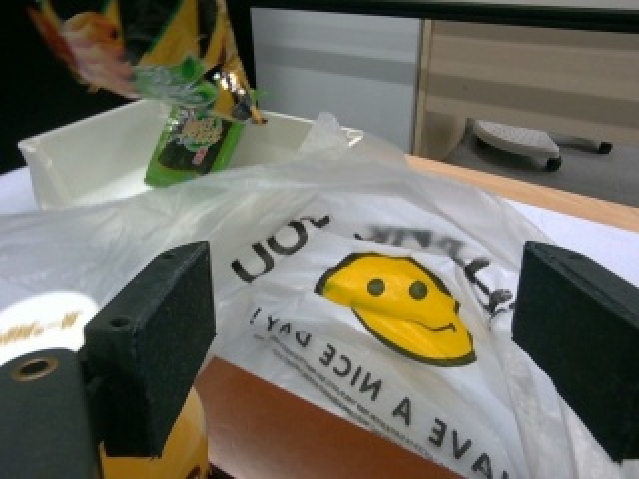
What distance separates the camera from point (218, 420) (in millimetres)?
201

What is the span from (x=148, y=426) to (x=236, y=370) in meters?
0.158

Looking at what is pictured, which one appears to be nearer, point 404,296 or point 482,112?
point 404,296

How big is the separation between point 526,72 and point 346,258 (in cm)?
133.0

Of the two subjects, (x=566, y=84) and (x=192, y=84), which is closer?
(x=192, y=84)

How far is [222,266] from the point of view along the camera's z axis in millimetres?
256

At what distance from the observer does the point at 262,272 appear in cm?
27.0

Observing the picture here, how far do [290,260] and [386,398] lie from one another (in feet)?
0.342

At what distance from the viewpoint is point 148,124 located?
0.541 metres

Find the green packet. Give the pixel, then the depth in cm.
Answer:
(194, 136), 48.6 cm

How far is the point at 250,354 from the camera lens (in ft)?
0.976

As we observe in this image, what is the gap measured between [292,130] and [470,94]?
119.7 centimetres

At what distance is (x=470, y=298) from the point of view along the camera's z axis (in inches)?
8.08

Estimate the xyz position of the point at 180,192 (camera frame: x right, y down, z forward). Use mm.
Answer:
(-77, -26, 242)

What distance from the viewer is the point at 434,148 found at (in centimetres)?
178.4

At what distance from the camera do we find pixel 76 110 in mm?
1370

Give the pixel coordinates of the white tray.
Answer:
(84,150)

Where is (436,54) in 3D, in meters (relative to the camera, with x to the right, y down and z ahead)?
(0.395, -0.625, 1.455)

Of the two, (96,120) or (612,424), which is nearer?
(612,424)

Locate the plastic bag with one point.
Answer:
[384, 230]
